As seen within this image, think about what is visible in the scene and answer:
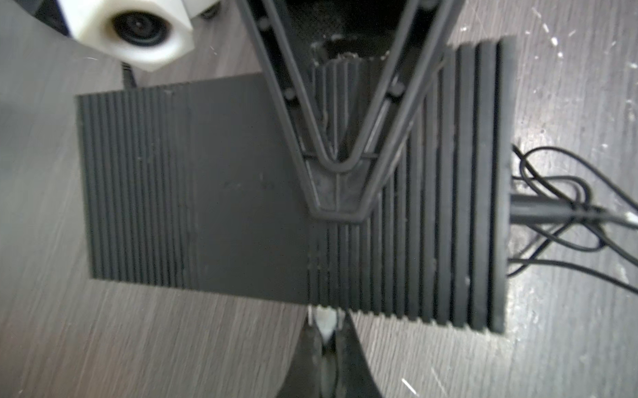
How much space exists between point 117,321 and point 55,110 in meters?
0.192

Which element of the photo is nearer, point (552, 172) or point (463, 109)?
point (463, 109)

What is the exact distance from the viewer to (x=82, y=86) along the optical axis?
214 mm

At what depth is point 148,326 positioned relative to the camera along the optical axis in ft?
0.565

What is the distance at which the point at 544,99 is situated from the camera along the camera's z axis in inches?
4.88

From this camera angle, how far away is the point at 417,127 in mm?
57

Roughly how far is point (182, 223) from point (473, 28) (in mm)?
189

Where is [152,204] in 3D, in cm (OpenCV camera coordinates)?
(-6.3, 0.2, 8.9)

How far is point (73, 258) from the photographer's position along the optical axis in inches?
7.70

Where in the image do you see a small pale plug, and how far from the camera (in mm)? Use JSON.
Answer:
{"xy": [323, 320], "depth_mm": 81}

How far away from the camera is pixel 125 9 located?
8.4 centimetres

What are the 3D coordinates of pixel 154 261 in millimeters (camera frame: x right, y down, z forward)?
(-62, 22, 90)

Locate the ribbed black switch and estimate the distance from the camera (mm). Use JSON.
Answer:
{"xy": [203, 206], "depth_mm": 83}

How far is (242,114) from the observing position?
0.075 meters

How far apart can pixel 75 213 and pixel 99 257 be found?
0.516 feet

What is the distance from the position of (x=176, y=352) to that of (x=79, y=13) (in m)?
0.181

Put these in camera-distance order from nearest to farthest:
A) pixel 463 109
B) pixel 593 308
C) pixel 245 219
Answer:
pixel 463 109
pixel 245 219
pixel 593 308

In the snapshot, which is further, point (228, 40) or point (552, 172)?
point (228, 40)

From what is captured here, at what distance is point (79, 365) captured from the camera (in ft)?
0.603
